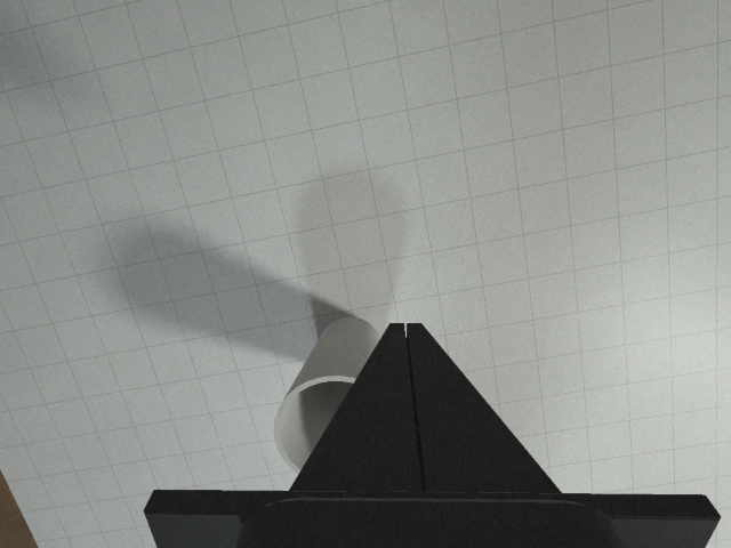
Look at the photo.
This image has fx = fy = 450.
| the spot at (197, 488) range from camera | 38.4 cm |
| sensor-to-cup located at (322, 399) distance | 30.6 cm |
| measured depth of the spot at (682, 227) | 31.2 cm |
| the spot at (184, 98) depth from viewpoint | 30.0 cm |
